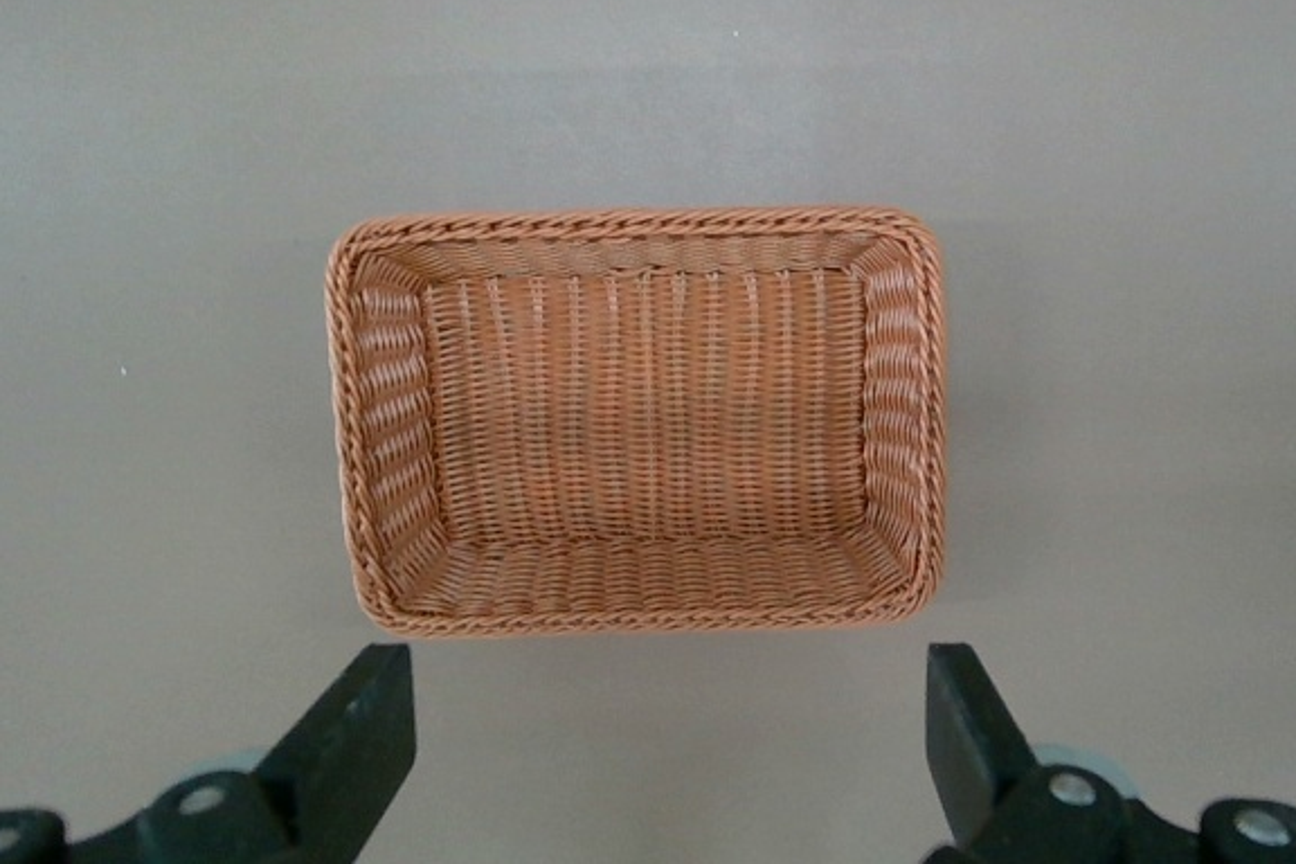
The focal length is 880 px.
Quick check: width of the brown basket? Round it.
0.24 m
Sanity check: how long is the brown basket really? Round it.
0.34 m
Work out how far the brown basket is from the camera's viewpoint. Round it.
0.55 m
